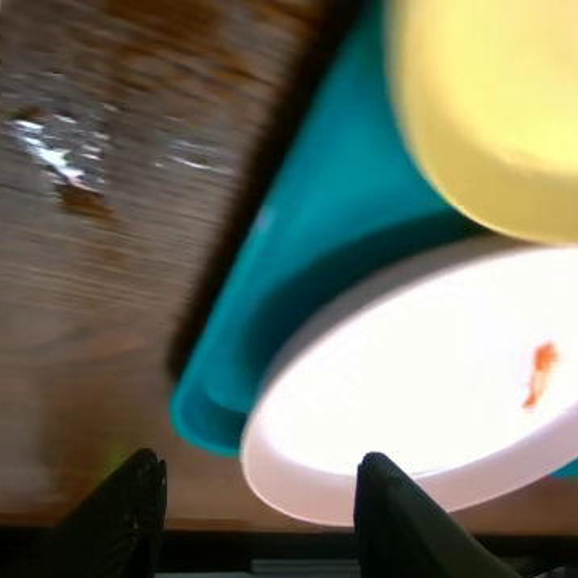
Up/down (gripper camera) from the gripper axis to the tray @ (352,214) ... Up
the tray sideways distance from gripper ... 0.03 m to the right
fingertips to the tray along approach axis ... 0.09 m
